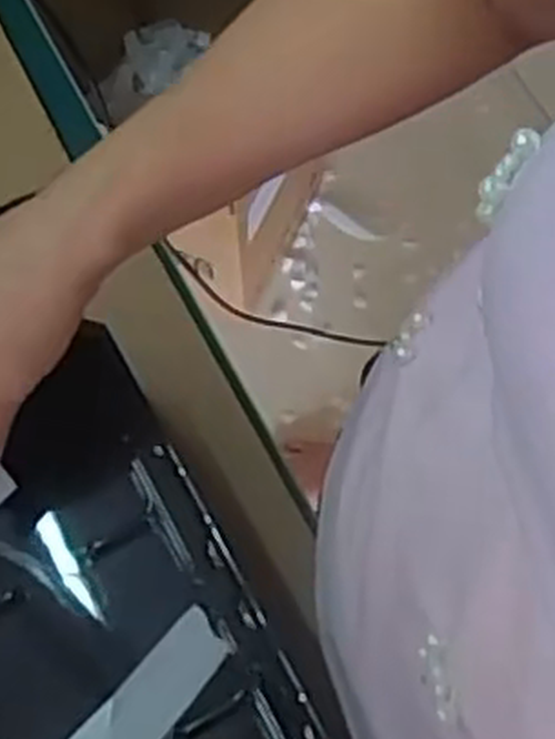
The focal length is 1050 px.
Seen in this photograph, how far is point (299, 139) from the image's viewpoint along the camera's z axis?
1.269 feet

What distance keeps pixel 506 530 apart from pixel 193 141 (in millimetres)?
171

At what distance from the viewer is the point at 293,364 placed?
4.342ft

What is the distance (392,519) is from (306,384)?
0.962 m

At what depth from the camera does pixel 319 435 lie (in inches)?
52.79

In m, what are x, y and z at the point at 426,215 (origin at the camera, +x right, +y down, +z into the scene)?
(0.201, -0.209, 1.392)

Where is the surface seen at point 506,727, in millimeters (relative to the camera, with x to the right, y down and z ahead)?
(66, 102, 321)

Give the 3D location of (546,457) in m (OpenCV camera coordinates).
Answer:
(0.065, 0.020, 0.257)

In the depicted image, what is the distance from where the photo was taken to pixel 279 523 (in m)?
0.569

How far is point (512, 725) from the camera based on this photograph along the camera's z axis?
1.040 ft

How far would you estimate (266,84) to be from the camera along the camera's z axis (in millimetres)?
368

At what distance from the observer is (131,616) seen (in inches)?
18.41

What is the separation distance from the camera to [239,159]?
1.235ft

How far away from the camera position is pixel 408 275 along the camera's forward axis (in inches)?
55.51

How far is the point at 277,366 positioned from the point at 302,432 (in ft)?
0.293
